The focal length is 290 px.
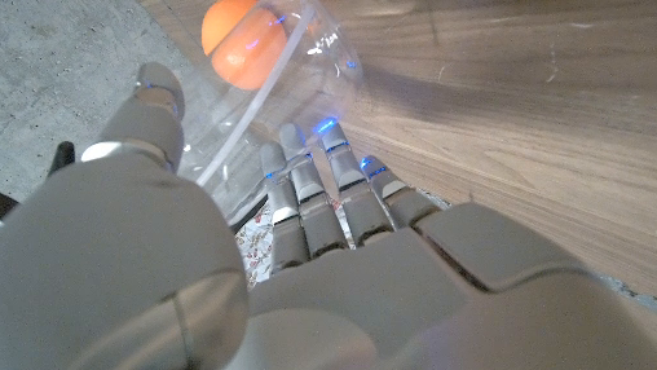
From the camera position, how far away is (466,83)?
17.3 centimetres

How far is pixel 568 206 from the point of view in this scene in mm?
189

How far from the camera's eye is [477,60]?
6.12 inches

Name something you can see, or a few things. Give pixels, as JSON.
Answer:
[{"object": "transparent bottle", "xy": [283, 60]}, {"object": "orange", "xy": [242, 39]}]

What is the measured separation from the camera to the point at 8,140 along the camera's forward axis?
1.976 ft

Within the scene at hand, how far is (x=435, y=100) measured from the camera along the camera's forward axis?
203 mm

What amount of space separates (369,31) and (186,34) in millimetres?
517

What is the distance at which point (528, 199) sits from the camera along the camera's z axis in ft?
0.694

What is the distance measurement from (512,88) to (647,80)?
4.9cm

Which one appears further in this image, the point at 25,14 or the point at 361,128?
the point at 25,14

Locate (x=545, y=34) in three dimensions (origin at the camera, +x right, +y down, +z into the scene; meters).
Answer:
(0.091, -0.059, 0.124)

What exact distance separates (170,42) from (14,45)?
0.289 meters

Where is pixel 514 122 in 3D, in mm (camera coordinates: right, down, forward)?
(107, -33, 169)

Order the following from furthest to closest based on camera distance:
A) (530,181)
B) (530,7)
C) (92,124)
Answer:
(92,124)
(530,181)
(530,7)

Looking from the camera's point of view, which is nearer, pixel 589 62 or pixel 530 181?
pixel 589 62

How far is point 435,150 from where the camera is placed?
25.0cm

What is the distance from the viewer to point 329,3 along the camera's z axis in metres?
0.205

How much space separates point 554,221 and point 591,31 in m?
0.138
